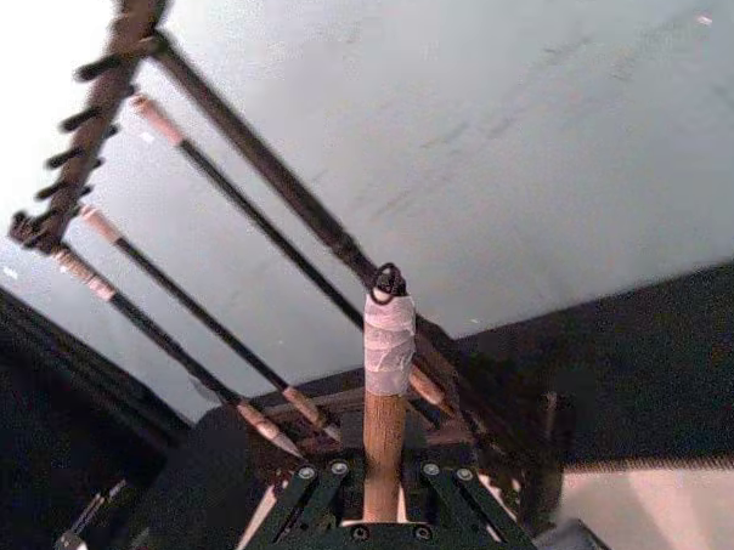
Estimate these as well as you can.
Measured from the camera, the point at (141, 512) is 80.9 centimetres away.
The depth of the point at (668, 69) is 27.0 centimetres.
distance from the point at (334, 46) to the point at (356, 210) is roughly 14.4 centimetres
